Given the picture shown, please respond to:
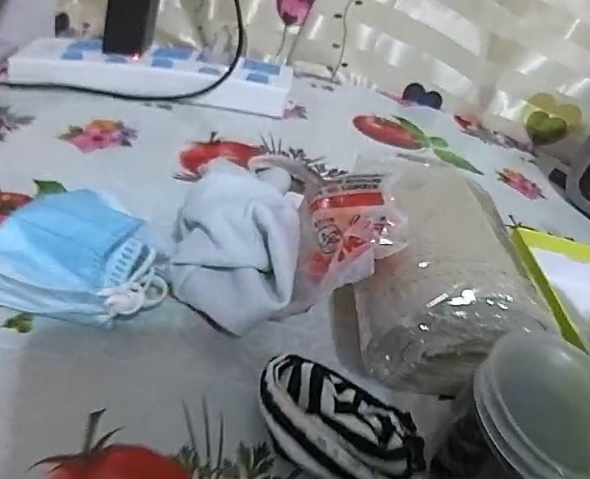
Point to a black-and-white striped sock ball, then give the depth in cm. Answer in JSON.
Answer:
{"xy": [341, 441], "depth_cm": 16.0}

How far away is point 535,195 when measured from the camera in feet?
1.55

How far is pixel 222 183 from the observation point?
23.7cm

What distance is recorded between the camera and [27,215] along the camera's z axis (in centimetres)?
22.2

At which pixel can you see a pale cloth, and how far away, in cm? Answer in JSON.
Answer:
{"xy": [242, 249], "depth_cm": 21.8}

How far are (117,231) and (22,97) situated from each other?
0.877ft

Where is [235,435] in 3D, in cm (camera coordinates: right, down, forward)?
(-2.4, 7.3, 18.5)

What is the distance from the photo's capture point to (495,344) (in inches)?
6.78

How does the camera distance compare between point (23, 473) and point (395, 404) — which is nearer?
point (23, 473)

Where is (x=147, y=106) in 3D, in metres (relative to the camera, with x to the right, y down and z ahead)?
(-0.121, -0.114, 0.406)

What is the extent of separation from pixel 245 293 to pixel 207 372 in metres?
0.04

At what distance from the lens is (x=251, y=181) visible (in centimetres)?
24.0

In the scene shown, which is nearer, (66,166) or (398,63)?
(66,166)

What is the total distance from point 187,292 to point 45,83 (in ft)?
0.99

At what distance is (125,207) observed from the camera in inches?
11.23

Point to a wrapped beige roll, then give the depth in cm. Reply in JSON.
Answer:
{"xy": [440, 279], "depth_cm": 19.7}

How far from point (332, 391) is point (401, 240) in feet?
0.22

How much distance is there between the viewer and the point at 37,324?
207 millimetres

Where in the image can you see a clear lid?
[544, 426]

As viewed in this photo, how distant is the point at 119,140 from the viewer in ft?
1.14

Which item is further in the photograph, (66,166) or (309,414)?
(66,166)
